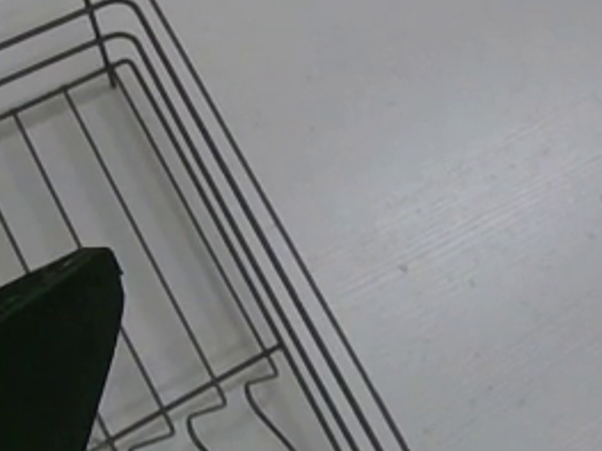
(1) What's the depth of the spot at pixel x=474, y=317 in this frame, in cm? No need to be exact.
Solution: Close to 52 cm.
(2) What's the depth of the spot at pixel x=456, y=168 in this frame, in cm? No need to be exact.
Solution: Close to 54 cm.
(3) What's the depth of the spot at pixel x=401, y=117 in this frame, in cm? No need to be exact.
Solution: Close to 55 cm.
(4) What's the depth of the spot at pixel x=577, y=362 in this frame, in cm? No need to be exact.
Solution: Close to 52 cm.
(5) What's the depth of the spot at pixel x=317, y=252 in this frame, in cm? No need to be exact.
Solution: Close to 53 cm.
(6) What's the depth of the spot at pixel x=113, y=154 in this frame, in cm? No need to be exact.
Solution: Close to 54 cm.
